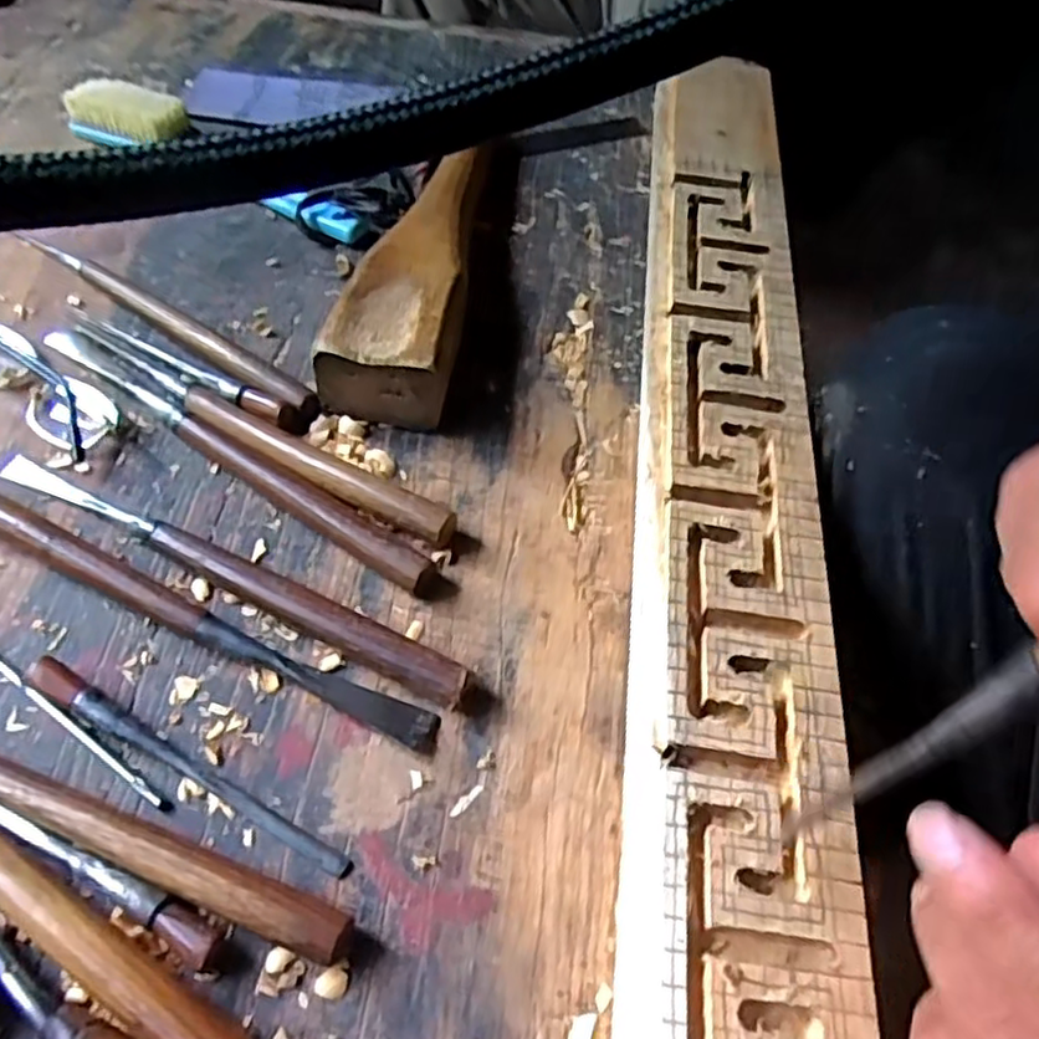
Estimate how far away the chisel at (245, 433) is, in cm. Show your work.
Endpoints: (75, 333), (456, 530)
Actual size ≈ 21.5 cm
Size in pixels = √((456 − 75)² + (530 − 333)²) = 429 px
Focal length ≈ 810 px
Distance from the camera = focal length × actual size / size in pixels = 810 × 21.5 / 429 = 40.6 cm
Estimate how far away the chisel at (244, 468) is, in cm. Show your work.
Endpoints: (48, 333), (433, 585)
Actual size ≈ 22.8 cm
Size in pixels = √((433 − 48)² + (585 − 333)²) = 460 px
Distance from the camera = focal length × actual size / size in pixels = 810 × 22.8 / 460 = 40.1 cm
